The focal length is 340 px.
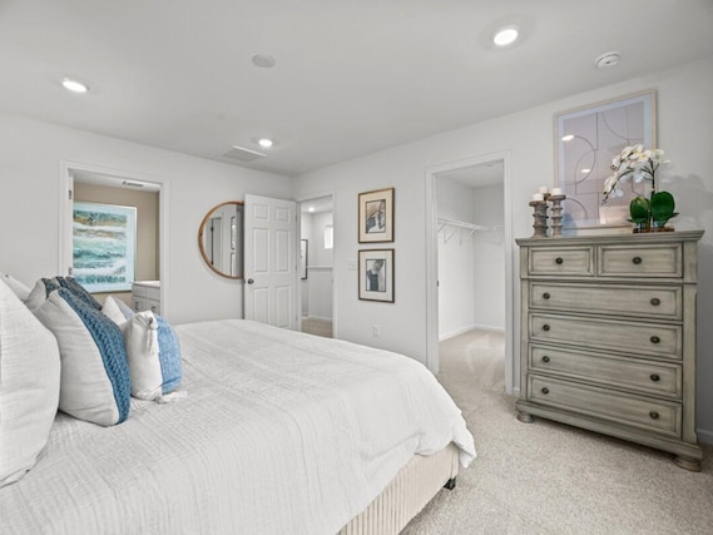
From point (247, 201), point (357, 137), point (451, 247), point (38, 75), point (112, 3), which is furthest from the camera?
point (451, 247)

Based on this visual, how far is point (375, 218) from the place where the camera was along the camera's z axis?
405cm

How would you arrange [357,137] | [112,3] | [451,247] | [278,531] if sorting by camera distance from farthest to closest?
[451,247]
[357,137]
[112,3]
[278,531]

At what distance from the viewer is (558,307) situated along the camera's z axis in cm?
231

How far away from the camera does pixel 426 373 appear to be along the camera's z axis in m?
1.68

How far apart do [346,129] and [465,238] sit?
332cm

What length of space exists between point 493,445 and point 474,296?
161 inches

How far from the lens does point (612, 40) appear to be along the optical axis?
1.97 meters

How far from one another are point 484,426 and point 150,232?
19.2 ft

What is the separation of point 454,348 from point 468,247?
2.06 metres

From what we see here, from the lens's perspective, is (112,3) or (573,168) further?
(573,168)

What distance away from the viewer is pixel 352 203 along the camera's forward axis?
4.32 meters

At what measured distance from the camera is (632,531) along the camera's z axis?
1.45 meters

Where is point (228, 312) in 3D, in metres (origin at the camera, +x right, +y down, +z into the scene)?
(-1.62, 0.58, 4.41)

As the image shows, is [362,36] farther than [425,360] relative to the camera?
No

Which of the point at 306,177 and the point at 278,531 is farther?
the point at 306,177

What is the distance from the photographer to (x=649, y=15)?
176 cm

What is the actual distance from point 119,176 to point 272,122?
1.76 m

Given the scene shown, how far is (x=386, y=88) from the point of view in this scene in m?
2.55

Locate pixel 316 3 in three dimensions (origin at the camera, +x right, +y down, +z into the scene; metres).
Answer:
(-0.20, -1.34, 1.73)

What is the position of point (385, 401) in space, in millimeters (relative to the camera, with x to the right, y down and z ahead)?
(124, 559, 1406)

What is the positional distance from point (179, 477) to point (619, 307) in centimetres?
244

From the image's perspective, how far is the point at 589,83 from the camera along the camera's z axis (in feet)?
7.98
